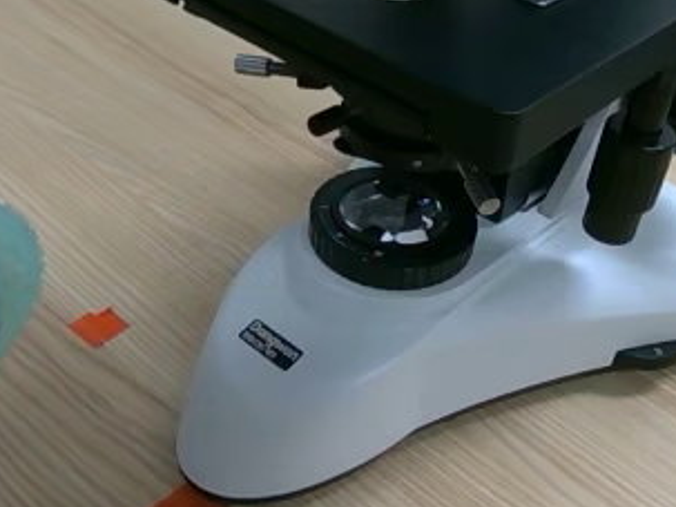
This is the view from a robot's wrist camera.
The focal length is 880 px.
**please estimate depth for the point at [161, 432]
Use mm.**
357 mm, roughly.

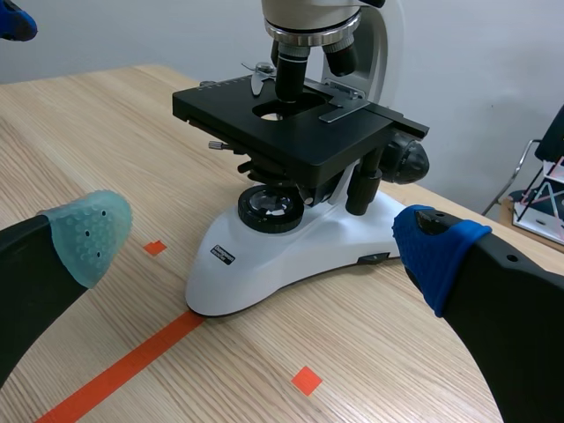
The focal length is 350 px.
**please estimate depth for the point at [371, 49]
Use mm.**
299 mm, roughly.

